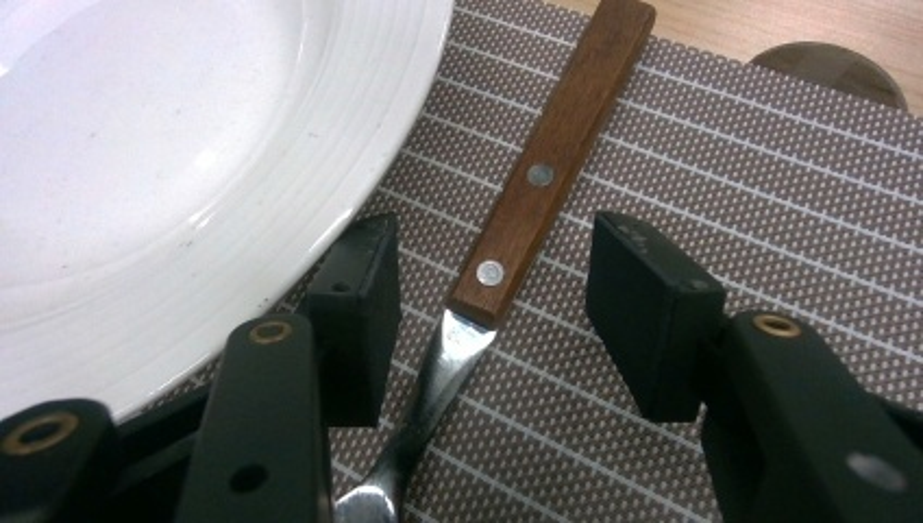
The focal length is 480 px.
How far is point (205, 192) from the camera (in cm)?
12.1
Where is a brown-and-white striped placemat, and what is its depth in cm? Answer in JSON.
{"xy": [758, 162], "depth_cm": 12.0}
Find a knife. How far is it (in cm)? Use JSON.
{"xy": [597, 70], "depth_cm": 12.5}
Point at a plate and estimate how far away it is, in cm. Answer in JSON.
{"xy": [205, 116], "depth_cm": 13.1}
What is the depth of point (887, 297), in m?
0.106
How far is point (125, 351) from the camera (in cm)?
8.3
